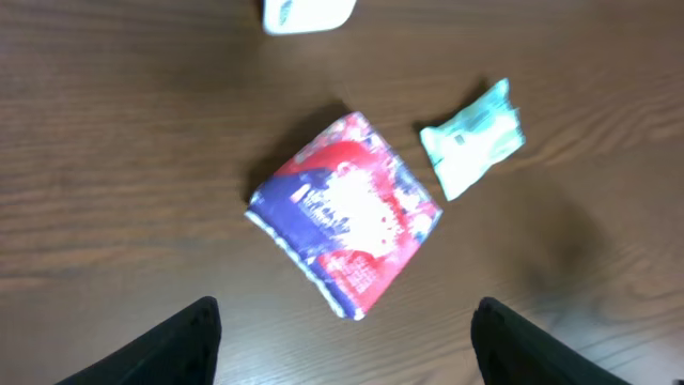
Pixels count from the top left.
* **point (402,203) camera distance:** 300 mm
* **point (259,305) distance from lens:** 302 mm
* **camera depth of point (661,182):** 517 mm
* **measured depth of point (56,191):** 260 mm
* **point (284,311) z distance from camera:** 309 mm
